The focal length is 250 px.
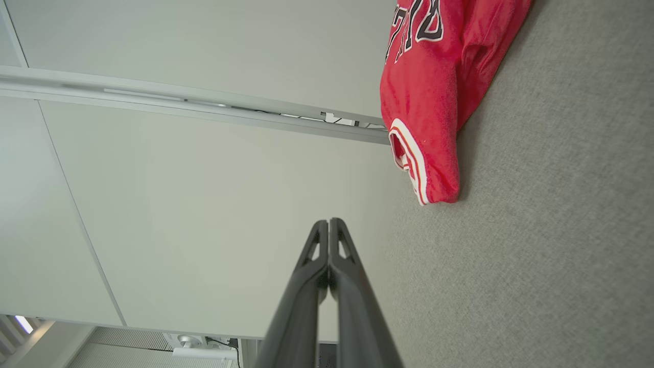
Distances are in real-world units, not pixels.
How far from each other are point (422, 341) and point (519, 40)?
10.91 inches

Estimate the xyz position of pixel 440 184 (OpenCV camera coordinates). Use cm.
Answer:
(10.1, -1.8, 22.3)

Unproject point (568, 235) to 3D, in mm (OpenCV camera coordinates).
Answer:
(131, 17, 132)

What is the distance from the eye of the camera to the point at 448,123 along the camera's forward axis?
217 mm

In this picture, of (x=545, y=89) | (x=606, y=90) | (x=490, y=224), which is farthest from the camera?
(x=490, y=224)

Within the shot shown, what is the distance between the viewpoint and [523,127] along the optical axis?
0.17 m

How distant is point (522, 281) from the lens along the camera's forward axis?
156mm

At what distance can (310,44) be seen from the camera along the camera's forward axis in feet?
1.92

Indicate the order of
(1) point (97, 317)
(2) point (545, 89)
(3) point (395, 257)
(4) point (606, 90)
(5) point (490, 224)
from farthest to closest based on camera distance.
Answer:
(1) point (97, 317) > (3) point (395, 257) > (5) point (490, 224) > (2) point (545, 89) > (4) point (606, 90)

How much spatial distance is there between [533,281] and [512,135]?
0.10 meters

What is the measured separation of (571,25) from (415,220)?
8.46 inches

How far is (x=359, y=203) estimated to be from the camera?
76.3 cm

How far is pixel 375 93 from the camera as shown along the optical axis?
24.97 inches

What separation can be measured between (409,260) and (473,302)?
0.12m

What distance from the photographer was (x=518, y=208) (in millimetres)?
166

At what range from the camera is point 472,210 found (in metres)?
0.21

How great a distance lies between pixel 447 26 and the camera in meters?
0.20

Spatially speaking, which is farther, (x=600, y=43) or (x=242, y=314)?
(x=242, y=314)

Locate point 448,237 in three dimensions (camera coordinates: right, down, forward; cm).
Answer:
(11.4, 3.1, 23.6)

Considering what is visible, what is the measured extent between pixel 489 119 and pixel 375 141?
1.622 ft

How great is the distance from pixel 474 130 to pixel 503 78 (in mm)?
43

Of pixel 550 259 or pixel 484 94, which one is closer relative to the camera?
pixel 550 259
